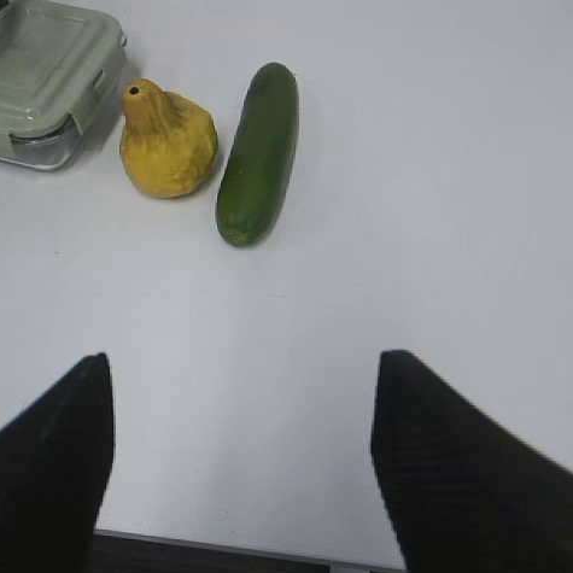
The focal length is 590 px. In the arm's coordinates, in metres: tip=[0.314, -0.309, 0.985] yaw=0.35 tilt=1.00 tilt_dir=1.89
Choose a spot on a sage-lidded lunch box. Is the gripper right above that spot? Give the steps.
Sage-lidded lunch box: pixel (28, 79)
Going straight down, the gripper lands at: (217, 547)
Gap right in the image ≈ -0.134 m
Gap up in the image ≈ 0.289 m
Image right, in the arm's axes = (cos(yaw), sin(yaw)) = (cos(0.35), sin(0.35)) = (0.939, 0.343)
Image up, in the arm's axes = (-sin(yaw), cos(yaw)) = (-0.343, 0.939)
Move = gap right × image right + gap up × image up = -0.134 × (0.939, 0.343) + 0.289 × (-0.343, 0.939) = (-0.225, 0.225) m
Goal = tip + move = (0.314, -0.309) + (-0.225, 0.225) = (0.089, -0.084) m
Distance to move = √((-0.225)² + 0.225²) = 0.318 m
Lined up (within 0.02 m)? 0.318 ≥ 0.02, so no
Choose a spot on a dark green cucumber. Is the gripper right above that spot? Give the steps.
Dark green cucumber: pixel (258, 150)
Going straight down, the gripper lands at: (217, 547)
Gap right in the image ≈ 0.024 m
Gap up in the image ≈ 0.240 m
Image right, in the arm's axes = (cos(yaw), sin(yaw)) = (cos(0.35), sin(0.35)) = (0.939, 0.343)
Image up, in the arm's axes = (-sin(yaw), cos(yaw)) = (-0.343, 0.939)
Move = gap right × image right + gap up × image up = 0.024 × (0.939, 0.343) + 0.240 × (-0.343, 0.939) = (-0.060, 0.234) m
Goal = tip + move = (0.314, -0.309) + (-0.060, 0.234) = (0.254, -0.075) m
Distance to move = √((-0.060)² + 0.234²) = 0.242 m
Lined up (within 0.02 m)? 0.242 ≥ 0.02, so no
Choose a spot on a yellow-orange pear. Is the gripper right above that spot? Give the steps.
Yellow-orange pear: pixel (169, 138)
Going straight down, the gripper lands at: (217, 547)
Gap right in the image ≈ -0.036 m
Gap up in the image ≈ 0.237 m
Image right, in the arm's axes = (cos(yaw), sin(yaw)) = (cos(0.35), sin(0.35)) = (0.939, 0.343)
Image up, in the arm's axes = (-sin(yaw), cos(yaw)) = (-0.343, 0.939)
Move = gap right × image right + gap up × image up = -0.036 × (0.939, 0.343) + 0.237 × (-0.343, 0.939) = (-0.115, 0.210) m
Goal = tip + move = (0.314, -0.309) + (-0.115, 0.210) = (0.199, -0.099) m
Distance to move = √((-0.115)² + 0.210²) = 0.239 m
Lined up (within 0.02 m)? 0.239 ≥ 0.02, so no
